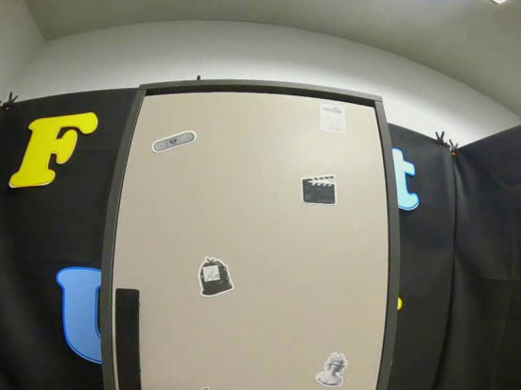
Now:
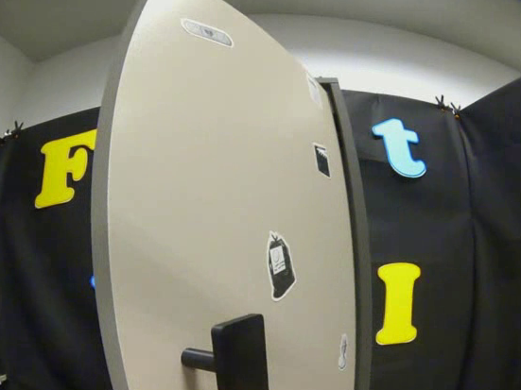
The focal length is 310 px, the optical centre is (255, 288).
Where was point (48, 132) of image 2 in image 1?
[41, 109]
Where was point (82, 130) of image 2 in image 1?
[76, 112]
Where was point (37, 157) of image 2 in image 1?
[23, 133]
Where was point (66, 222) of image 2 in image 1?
[40, 207]
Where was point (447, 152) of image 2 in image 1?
[439, 188]
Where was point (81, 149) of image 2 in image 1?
[72, 131]
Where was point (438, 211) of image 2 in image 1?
[424, 245]
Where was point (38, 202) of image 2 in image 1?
[13, 181]
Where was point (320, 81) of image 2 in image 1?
[362, 100]
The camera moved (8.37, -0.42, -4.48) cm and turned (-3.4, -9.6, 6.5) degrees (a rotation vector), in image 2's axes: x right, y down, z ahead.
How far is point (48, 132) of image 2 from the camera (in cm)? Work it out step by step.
In image 1: (41, 109)
Lens distortion: too large to triangulate
Depth ≈ 82.5 cm
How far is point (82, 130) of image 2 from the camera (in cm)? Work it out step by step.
In image 1: (76, 112)
Lens distortion: too large to triangulate
Depth ≈ 83.0 cm
